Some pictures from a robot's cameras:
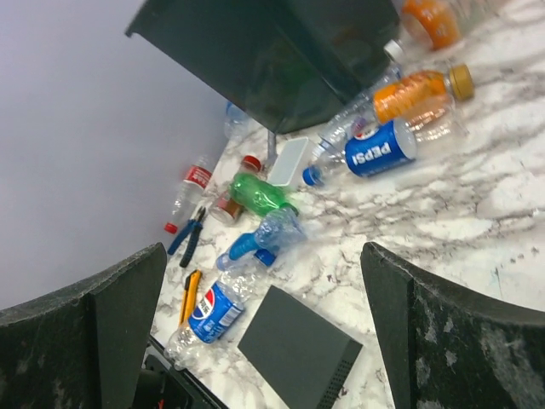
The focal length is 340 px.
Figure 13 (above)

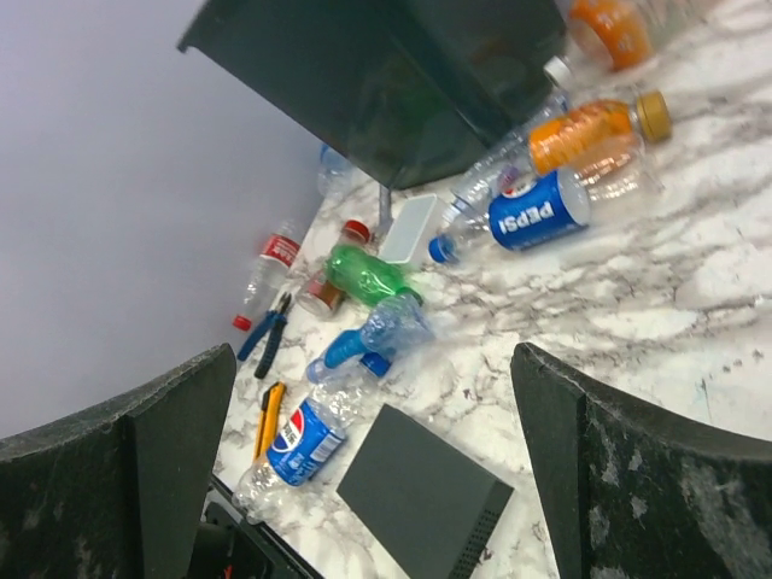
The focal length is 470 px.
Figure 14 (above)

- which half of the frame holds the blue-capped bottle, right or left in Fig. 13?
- right
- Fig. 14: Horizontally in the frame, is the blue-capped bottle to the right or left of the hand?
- right
